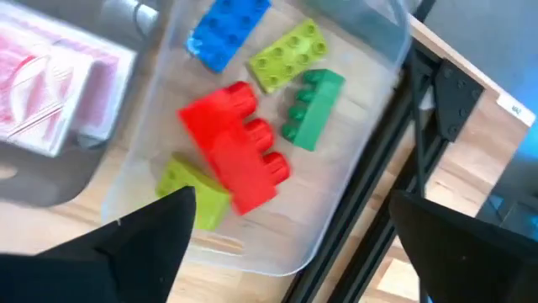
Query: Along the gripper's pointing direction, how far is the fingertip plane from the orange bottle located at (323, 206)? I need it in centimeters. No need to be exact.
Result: Not in view
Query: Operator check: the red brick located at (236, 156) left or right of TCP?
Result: Left
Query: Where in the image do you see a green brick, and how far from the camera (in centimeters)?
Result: (313, 104), 21 centimetres
